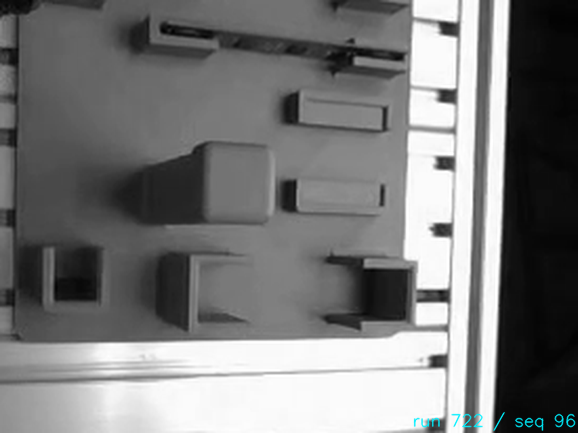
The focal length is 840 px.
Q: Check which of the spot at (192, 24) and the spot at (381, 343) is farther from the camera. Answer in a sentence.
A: The spot at (381, 343) is farther.
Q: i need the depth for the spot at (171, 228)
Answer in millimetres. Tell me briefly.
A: 413 mm, roughly.
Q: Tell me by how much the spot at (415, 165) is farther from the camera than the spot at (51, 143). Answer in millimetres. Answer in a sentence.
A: The spot at (415, 165) is 81 mm farther back.
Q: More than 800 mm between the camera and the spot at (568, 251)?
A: yep
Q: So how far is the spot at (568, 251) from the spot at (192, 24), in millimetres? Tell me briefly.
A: Just about 1212 mm.
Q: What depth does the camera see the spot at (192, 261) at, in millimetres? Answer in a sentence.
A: The camera is 380 mm from the spot at (192, 261).
